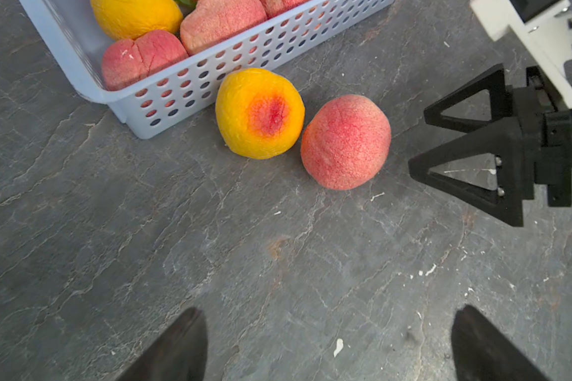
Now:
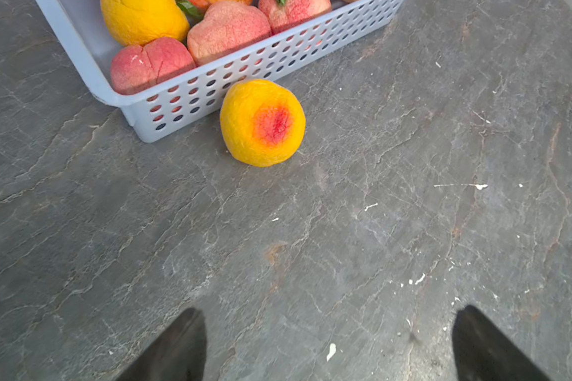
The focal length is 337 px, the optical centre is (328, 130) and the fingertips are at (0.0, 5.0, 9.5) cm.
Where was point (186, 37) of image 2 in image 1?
[179, 29]
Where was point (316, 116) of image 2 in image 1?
[318, 105]
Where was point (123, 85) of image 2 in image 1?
[114, 81]
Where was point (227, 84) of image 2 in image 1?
[221, 75]
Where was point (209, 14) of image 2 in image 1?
[201, 2]
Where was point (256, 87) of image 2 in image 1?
[250, 76]
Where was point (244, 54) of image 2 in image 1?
[236, 42]
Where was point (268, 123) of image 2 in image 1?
[264, 114]
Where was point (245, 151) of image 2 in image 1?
[242, 144]
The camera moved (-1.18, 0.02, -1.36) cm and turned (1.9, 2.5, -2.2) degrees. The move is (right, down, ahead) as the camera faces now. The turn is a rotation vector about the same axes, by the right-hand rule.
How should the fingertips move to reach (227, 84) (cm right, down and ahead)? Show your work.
In image 1: (221, 75)
Lens distortion: small
With the camera's turn undone = (221, 75) rotated by (-1.9, -2.5, 2.2) degrees = (207, 81)
Parallax in x = 207 - 227 = -20 px
Pixels from centre = 207 - 328 = -121 px
Depth = (focal length * move right - pixels from centre * move ahead) / parallax = (337 * (-1.18) - (-121) * (-1.36)) / (-20) = (-397.66 - 164.56) / (-20) = -562.22 / (-20) = 28.1 cm
Right of the camera ≈ -8.4 cm
Down from the camera ≈ -3.6 cm
Offset = (right, down, depth) - fingertips = (-8.4, -3.6, 28.1) - (0.0, 5.0, 9.5) = (-8.4, -8.6, 18.6) cm
Between the fingers? no
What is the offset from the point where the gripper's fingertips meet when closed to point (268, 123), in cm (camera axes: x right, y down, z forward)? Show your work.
In image 1: (264, 114)
Lens distortion: small
With the camera's turn undone = (264, 114) rotated by (-1.9, -2.5, 2.2) degrees = (249, 122)
Parallax in x = 249 - 268 = -19 px
Pixels from centre = 249 - 328 = -79 px
Depth = (focal length * move right - pixels from centre * move ahead) / parallax = (337 * (-1.18) - (-79) * (-1.36)) / (-19) = (-397.66 - 107.44) / (-19) = -505.1 / (-19) = 26.6 cm
Right of the camera = (x - centre x) * depth / focal length = (268 - 328) * 26.6 / 337 = -4.7 cm
Down from the camera = (y - centre y) * depth / focal length = (123 - 130) * 26.6 / 337 = -0.6 cm
Offset = (right, down, depth) - fingertips = (-4.7, -0.6, 26.6) - (0.0, 5.0, 9.5) = (-4.7, -5.6, 17.1) cm
Between the fingers? no
